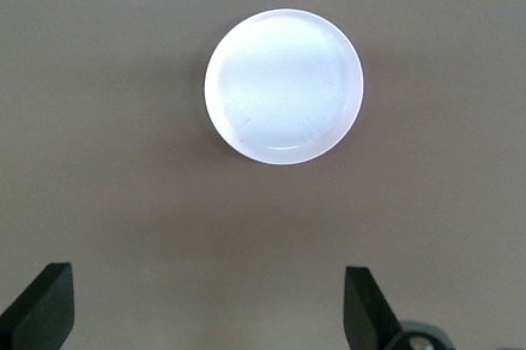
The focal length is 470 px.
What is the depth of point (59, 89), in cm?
55.4
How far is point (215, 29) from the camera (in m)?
0.540
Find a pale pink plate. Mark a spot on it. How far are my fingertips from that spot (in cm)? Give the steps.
Where the fingertips would meet: pixel (213, 277), depth ≈ 16.4 cm
Pale pink plate: pixel (285, 86), depth ≈ 55.6 cm
Ahead = object depth - fingertip depth = 55.6 - 16.4 = 39.2 cm
Right of the fingertips ≈ 6.1 cm
Down from the fingertips ≈ -8.6 cm
Distance = √(ahead² + right² + down²) = √(39.2² + 6.1² + (-8.6)²) = 40.6 cm
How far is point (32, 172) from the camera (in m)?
0.581
